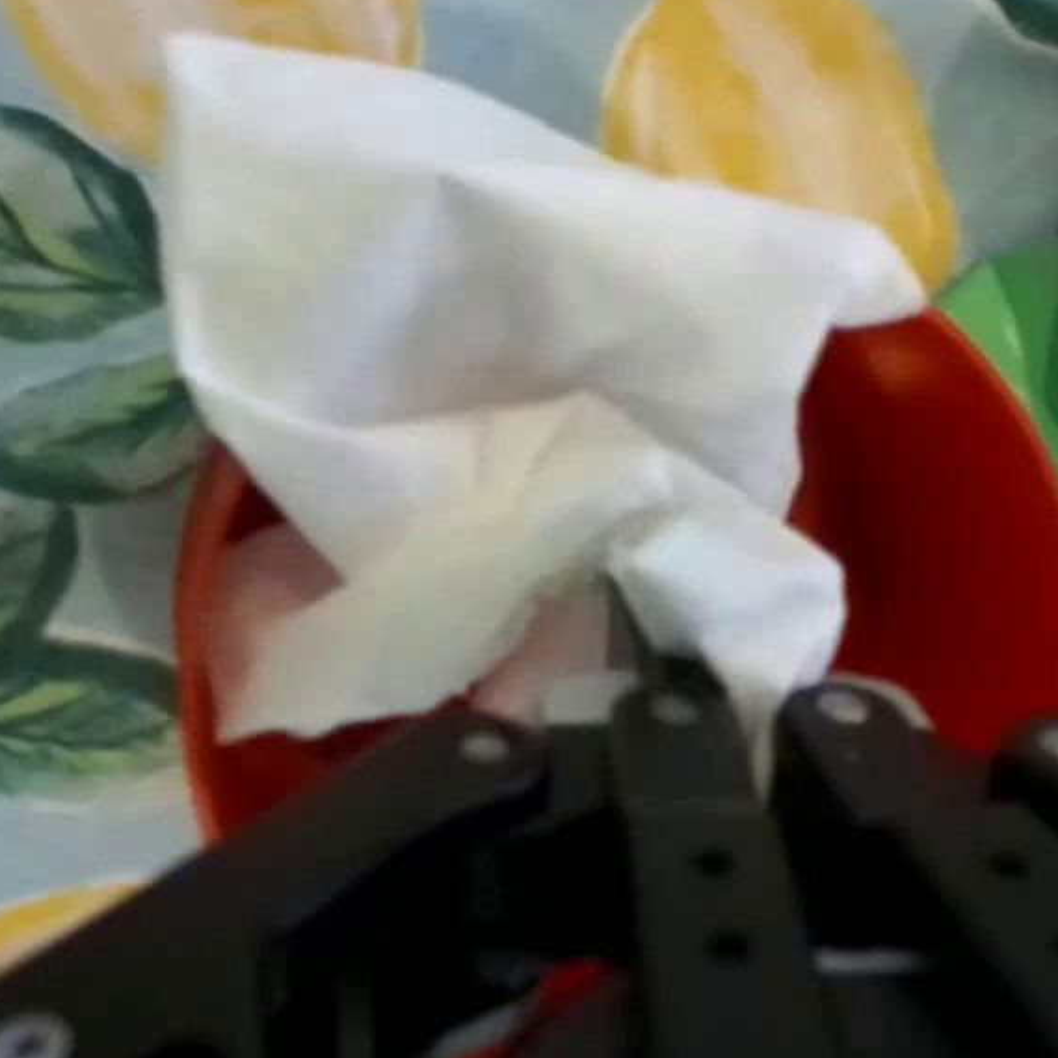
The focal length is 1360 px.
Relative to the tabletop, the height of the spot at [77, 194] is 0 mm.
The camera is 229 mm above the tabletop.
